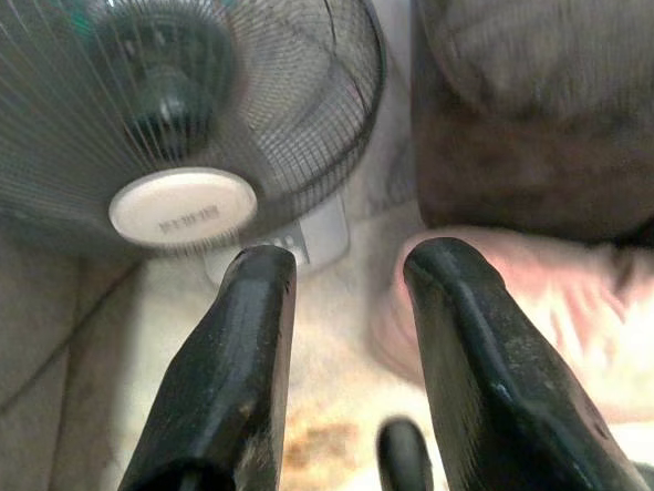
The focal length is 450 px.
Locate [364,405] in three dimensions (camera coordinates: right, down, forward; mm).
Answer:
(54, 232, 658)

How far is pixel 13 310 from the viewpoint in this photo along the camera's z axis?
39.1 centimetres

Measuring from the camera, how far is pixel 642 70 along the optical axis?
0.165 metres

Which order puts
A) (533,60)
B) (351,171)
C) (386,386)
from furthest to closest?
(386,386) > (351,171) > (533,60)

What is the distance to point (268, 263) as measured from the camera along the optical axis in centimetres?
8.8

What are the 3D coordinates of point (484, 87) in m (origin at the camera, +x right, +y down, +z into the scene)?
(0.065, -0.066, 0.186)

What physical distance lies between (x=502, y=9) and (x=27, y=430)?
0.489 m

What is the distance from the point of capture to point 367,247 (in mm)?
714

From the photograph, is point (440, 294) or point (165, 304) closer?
point (440, 294)

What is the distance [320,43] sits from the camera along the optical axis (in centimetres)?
31.6

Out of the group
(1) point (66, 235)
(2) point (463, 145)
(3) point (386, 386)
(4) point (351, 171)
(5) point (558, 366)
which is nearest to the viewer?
(5) point (558, 366)

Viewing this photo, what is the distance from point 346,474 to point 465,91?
1.938 ft

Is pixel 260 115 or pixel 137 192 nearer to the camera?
pixel 137 192

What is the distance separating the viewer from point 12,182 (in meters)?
0.293

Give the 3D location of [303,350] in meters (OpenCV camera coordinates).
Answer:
(-0.036, 0.160, 0.686)

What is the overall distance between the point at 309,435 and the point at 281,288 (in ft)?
2.086

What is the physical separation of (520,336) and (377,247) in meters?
0.651

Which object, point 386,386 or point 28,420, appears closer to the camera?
point 28,420

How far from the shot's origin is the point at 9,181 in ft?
0.959

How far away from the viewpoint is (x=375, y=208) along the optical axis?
727 mm

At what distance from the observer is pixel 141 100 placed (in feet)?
1.027

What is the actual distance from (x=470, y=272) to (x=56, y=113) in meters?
0.301

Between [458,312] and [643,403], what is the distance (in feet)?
1.420
